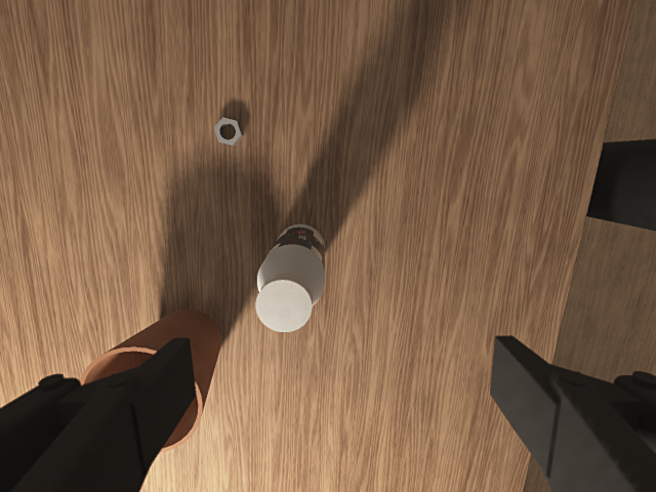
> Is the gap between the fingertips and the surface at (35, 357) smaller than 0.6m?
yes
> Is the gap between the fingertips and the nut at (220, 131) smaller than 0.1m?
no
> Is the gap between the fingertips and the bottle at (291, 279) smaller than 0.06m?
no
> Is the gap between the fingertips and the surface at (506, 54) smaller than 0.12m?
no
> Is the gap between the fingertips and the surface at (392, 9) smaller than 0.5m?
yes
